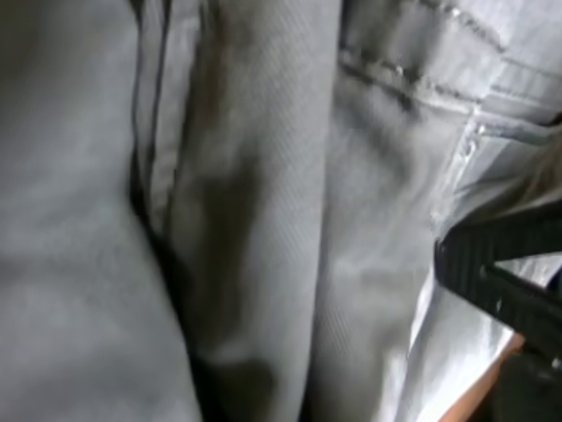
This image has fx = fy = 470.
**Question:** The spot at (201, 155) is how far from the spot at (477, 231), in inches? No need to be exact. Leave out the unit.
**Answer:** 4

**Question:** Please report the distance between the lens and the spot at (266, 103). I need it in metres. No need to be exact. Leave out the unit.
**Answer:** 0.08

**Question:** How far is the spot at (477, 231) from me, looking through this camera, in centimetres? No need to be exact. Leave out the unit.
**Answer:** 14

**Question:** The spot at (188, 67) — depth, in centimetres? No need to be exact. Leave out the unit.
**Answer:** 8

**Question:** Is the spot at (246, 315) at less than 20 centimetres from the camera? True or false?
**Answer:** true

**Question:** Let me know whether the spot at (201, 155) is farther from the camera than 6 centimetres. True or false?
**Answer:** true

